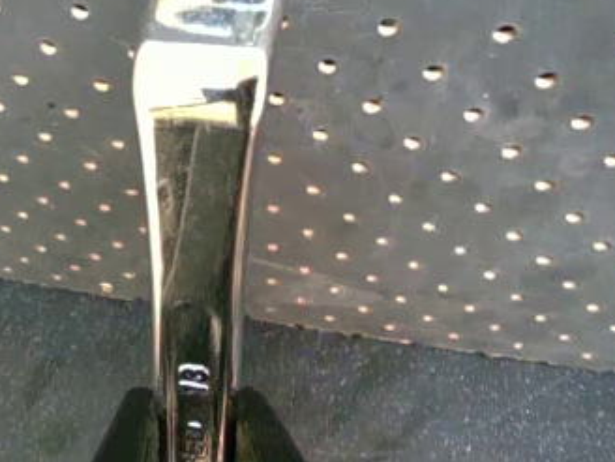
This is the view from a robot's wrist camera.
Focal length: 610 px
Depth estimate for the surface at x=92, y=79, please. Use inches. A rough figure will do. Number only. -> 7
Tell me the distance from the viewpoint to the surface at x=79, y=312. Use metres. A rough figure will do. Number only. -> 0.29
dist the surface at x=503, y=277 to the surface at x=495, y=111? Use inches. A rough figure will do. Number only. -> 3
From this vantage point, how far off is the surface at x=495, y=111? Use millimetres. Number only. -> 166
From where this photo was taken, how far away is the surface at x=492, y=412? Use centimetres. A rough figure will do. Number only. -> 28
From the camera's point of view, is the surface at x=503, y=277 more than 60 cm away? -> no
